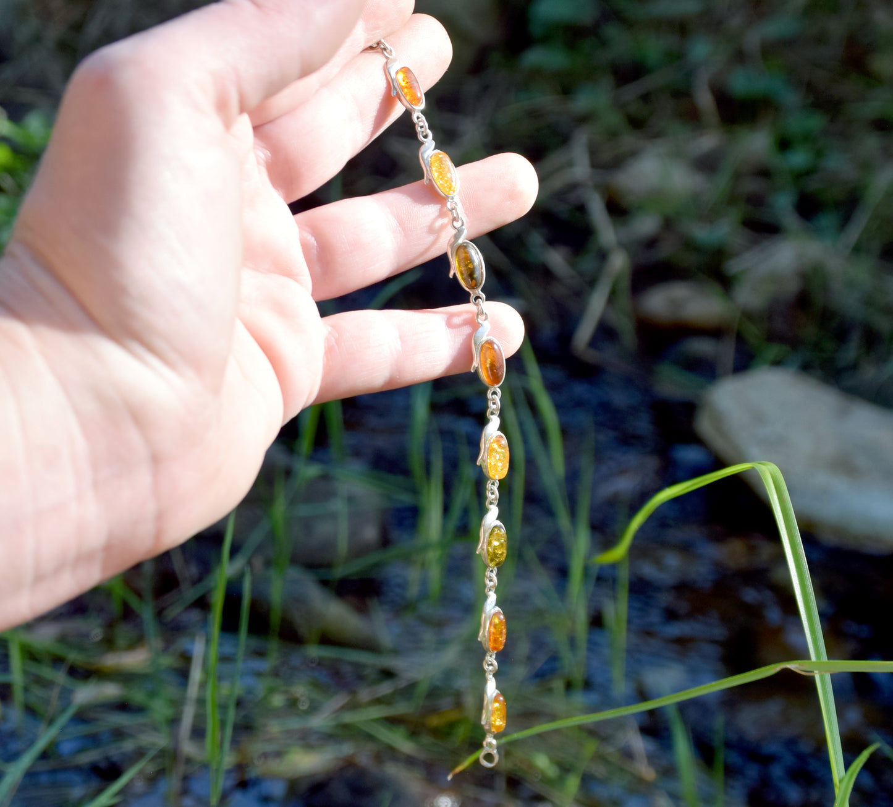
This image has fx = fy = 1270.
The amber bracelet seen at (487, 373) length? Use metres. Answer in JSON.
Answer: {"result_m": 0.183}
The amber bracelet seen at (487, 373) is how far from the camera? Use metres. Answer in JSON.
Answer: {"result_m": 0.319}
